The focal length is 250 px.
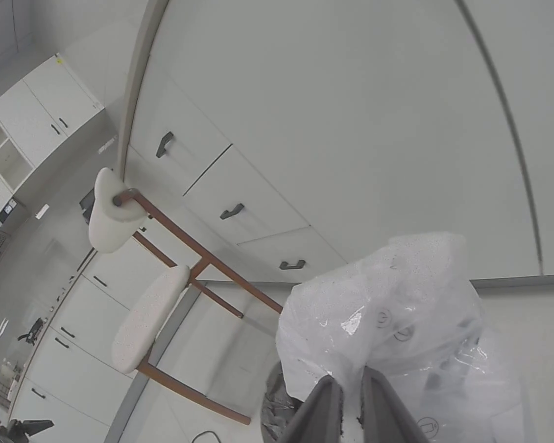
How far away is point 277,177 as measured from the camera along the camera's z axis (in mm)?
456

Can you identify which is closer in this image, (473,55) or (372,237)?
(473,55)

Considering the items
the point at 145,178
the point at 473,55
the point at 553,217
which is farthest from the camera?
the point at 145,178

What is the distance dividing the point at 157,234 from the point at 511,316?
4.710 ft

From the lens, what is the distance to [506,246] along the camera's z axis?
0.275 m

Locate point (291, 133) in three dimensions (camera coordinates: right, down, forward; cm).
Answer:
(1.7, -12.7, 36.0)

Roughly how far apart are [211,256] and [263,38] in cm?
67.2

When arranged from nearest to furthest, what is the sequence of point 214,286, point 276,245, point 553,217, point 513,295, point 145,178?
point 553,217
point 513,295
point 276,245
point 145,178
point 214,286

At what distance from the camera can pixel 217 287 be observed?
1.741 metres

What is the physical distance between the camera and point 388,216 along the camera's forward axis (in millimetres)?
377

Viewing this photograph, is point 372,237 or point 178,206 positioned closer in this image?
point 372,237

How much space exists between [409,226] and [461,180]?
0.429ft

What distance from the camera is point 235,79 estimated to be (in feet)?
1.109

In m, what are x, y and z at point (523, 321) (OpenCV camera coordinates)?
(0.474, 0.198, 0.317)

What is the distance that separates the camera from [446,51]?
171 mm

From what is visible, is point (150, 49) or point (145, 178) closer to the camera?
point (150, 49)

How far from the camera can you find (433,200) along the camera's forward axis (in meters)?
0.303

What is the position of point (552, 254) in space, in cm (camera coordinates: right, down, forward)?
(40.1, 4.4, 22.7)

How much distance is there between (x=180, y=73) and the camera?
384mm

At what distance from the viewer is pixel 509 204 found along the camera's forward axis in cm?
23.0

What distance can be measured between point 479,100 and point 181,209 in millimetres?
842

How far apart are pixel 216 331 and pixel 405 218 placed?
4.036ft

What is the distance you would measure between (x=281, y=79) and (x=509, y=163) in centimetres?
29.1
